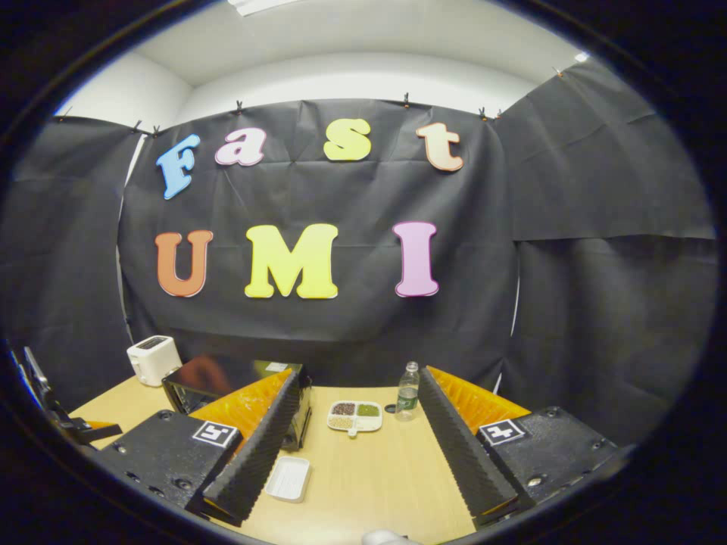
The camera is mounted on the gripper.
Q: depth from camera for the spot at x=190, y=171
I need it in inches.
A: The spot at x=190, y=171 sits about 31.5 inches away.
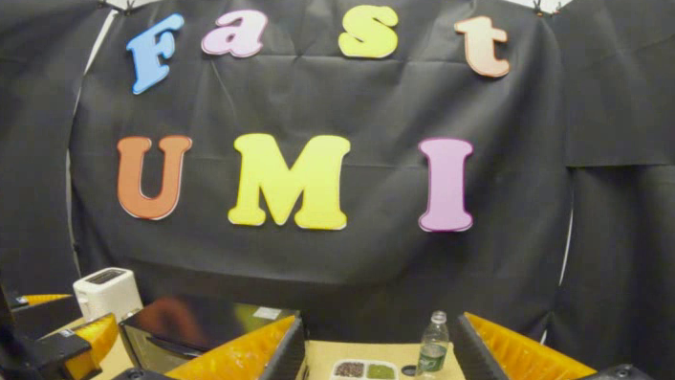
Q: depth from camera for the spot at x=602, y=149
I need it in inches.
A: The spot at x=602, y=149 sits about 26.0 inches away.
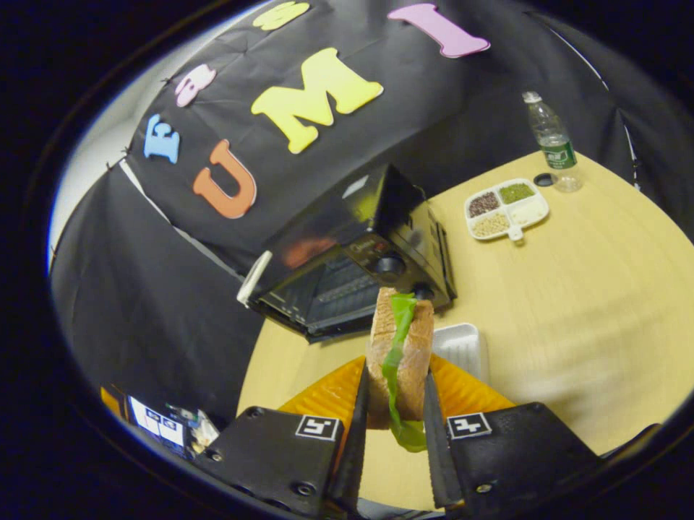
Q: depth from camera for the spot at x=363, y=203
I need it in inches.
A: The spot at x=363, y=203 sits about 12.2 inches away.
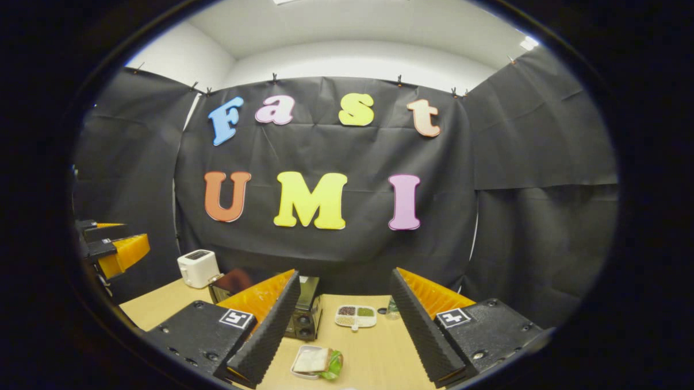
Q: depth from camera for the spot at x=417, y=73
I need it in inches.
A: The spot at x=417, y=73 sits about 38.7 inches away.
